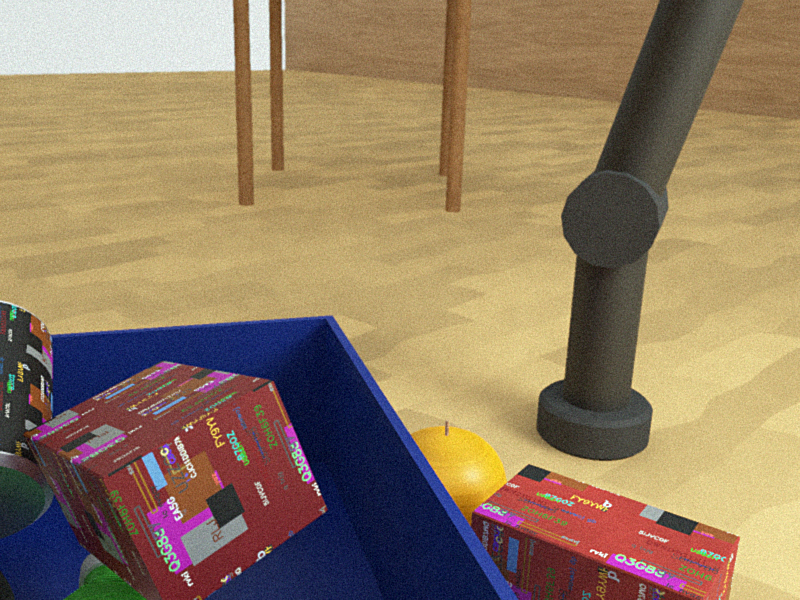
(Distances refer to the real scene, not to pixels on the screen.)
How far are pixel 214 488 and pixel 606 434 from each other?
402 millimetres

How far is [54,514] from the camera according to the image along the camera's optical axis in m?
0.567

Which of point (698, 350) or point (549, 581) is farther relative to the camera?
point (698, 350)

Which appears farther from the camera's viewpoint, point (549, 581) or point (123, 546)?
point (549, 581)

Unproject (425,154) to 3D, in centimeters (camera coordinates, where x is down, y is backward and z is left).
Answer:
(-38.1, -219.8, -6.7)

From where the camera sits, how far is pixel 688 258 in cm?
126.9

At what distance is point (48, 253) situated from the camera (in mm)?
1190

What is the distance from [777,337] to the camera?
0.950 metres

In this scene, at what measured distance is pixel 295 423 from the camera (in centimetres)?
62.8

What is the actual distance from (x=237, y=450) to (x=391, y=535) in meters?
0.163

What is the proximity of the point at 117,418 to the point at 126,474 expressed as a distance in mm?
65

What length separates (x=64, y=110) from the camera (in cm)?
292.8

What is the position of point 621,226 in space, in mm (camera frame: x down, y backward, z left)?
(-53, -610, -161)

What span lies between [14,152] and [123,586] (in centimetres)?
188.4

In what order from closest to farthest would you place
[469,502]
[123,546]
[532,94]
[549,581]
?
[123,546] < [549,581] < [469,502] < [532,94]

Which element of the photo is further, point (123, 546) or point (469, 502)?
point (469, 502)

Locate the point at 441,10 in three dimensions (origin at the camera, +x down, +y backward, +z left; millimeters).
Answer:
(-1602, -4643, -230)

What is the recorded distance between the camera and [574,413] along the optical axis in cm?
66.6

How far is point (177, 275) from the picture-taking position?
1108 mm

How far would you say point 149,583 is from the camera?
0.321 meters

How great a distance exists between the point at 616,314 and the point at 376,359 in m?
0.286

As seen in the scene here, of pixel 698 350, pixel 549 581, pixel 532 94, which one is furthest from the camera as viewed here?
pixel 532 94

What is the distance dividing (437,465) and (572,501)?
9.4cm
